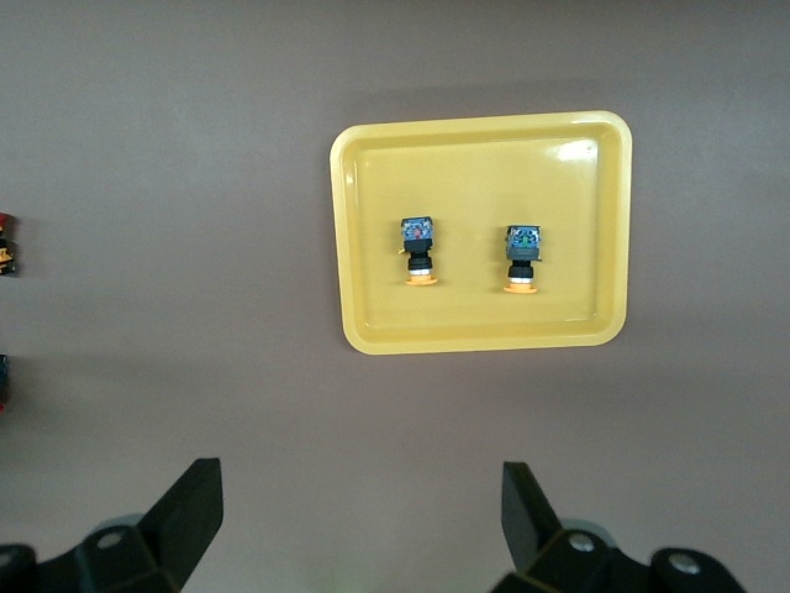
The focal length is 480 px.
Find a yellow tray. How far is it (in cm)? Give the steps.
Pixel: (482, 124)
Edge pixels: (335, 240), (629, 227)
Span in the image = sqrt((629 - 335)^2 + (240 - 227)^2) = 294 px
Actual span: about 33.8 cm
Distance from the camera = focal length * actual span / span in the image = 480 * 33.8 / 294 = 55.2 cm
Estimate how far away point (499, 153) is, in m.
0.552
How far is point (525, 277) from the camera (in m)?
0.553
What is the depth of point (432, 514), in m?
0.642
